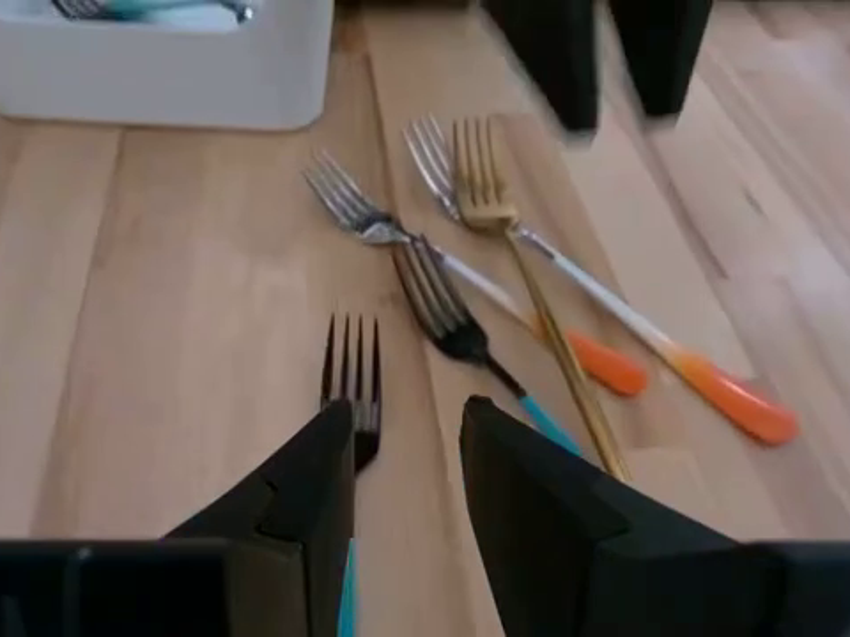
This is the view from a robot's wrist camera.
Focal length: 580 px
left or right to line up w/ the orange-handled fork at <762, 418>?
Right.

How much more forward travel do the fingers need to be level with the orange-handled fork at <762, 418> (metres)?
0.095 metres.

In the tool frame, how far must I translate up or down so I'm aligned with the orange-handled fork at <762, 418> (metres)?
Down 0.055 metres.

